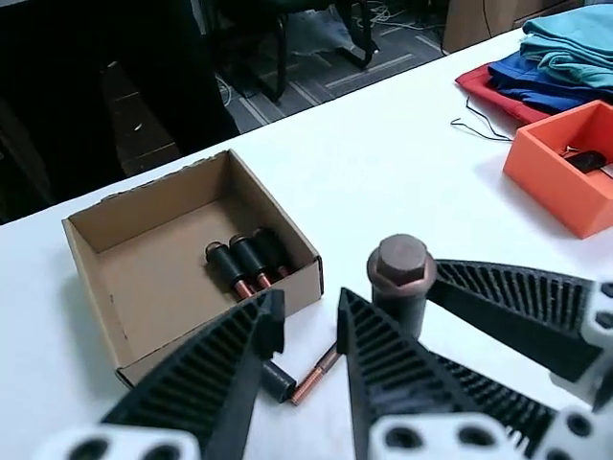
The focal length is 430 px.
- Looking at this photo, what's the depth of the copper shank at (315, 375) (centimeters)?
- About 29.4 cm
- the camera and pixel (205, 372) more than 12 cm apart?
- Nope
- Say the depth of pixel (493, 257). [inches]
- About 14.1 in
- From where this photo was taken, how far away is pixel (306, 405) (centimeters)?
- About 29.1 cm
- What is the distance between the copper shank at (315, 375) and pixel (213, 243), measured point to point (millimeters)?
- About 139 mm
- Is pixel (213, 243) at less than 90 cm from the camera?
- Yep
